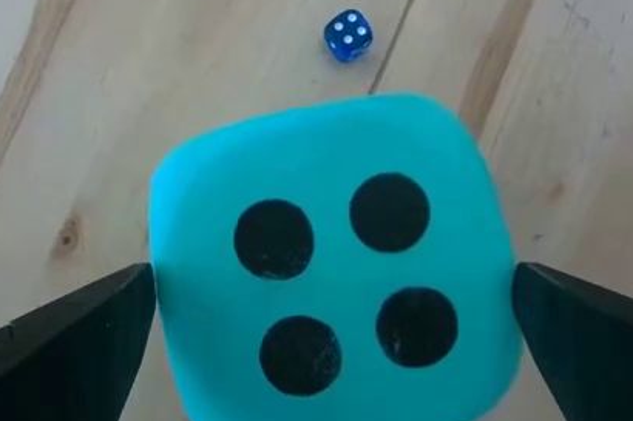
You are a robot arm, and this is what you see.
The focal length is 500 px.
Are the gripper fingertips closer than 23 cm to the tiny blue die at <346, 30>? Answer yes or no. Yes
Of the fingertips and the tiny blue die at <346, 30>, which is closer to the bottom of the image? The fingertips
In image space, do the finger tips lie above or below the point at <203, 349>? Above
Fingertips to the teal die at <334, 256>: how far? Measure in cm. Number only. 0.6
